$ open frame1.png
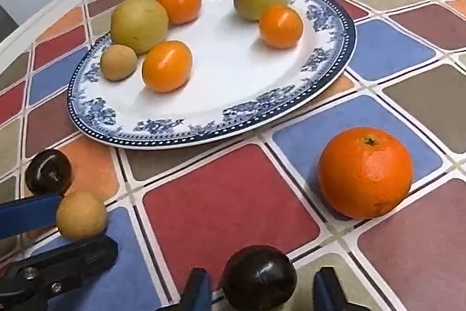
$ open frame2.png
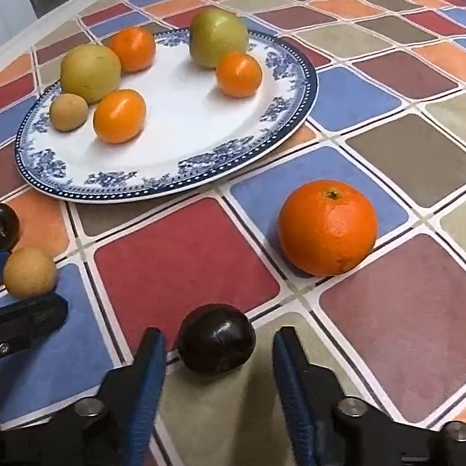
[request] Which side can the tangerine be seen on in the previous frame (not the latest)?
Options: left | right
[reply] right
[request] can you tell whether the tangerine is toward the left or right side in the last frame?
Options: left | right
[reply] right
